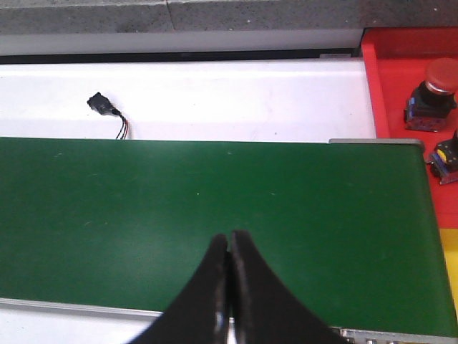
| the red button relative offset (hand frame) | Right by 19.2 centimeters; up by 3.9 centimeters; forward by 22.6 centimeters |
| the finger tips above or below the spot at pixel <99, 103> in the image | Below |
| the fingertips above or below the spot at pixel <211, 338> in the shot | Above |
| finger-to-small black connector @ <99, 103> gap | 36.5 centimeters |
